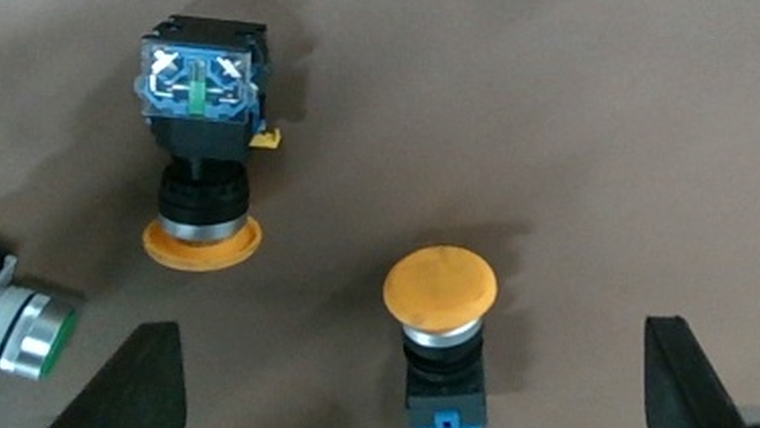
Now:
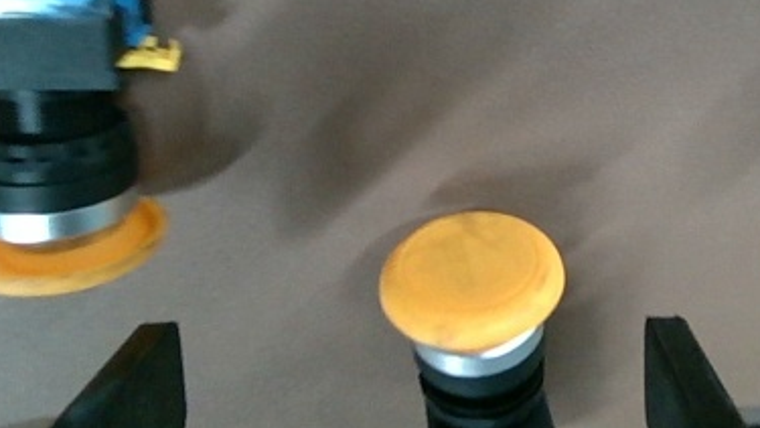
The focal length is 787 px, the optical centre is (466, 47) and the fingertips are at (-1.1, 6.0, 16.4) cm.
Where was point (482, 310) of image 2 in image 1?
[442, 308]
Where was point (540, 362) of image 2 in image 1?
[479, 341]
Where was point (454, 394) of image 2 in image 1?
[422, 356]
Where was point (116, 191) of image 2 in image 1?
[236, 215]
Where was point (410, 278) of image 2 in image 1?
[402, 284]
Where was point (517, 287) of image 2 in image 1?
[464, 297]
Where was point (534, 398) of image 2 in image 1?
[472, 365]
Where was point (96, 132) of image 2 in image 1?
[230, 181]
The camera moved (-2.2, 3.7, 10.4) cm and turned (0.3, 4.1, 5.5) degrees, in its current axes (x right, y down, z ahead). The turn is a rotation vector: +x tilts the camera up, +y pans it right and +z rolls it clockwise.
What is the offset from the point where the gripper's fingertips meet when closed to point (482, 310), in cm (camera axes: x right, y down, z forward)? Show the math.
Match in image 1: (442, 308)
Lens distortion: small
Corrected for the turn = (442, 308) rotated by (-0.3, -4.1, -5.5) degrees = (411, 317)
Shift in x = 411 - 482 = -71 px
Pixels from centre = 411 - 466 = -55 px
Depth = (focal length * move right - pixels from centre * move ahead) / shift = (787 * (-2.2) - (-55) * 10.4) / (-71) = (-1731.4 - (-572)) / (-71) = -1159.4 / (-71) = 16.3 cm
Right of the camera = (x - centre x) * depth / focal length = (482 - 466) * 16.3 / 787 = 0.3 cm
Down from the camera = (y - centre y) * depth / focal length = (310 - 47) * 16.3 / 787 = 5.4 cm
From the fingertips = (right, down, depth) - fingertips = (0.3, 5.4, 16.3) - (-1.1, 6.0, 16.4) = (1.4, -0.6, -0.1) cm
Would the fingertips close on that exact spot? yes
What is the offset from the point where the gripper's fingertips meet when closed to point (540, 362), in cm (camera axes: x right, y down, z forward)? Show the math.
Match in image 1: (479, 341)
Lens distortion: small
Corrected for the turn = (479, 341) rotated by (-0.3, -4.1, -5.5) degrees = (451, 346)
Shift in x = 451 - 540 = -89 px
Pixels from centre = 451 - 466 = -15 px
Depth = (focal length * move right - pixels from centre * move ahead) / shift = (787 * (-2.2) - (-15) * 10.4) / (-89) = (-1731.4 - (-156)) / (-89) = -1575.4 / (-89) = 17.7 cm
Right of the camera = (x - centre x) * depth / focal length = (540 - 466) * 17.7 / 787 = 1.7 cm
Down from the camera = (y - centre y) * depth / focal length = (362 - 47) * 17.7 / 787 = 7.1 cm
From the fingertips = (right, down, depth) - fingertips = (1.7, 7.1, 17.7) - (-1.1, 6.0, 16.4) = (2.8, 1.1, 1.3) cm
Would the fingertips close on that exact spot? maybe
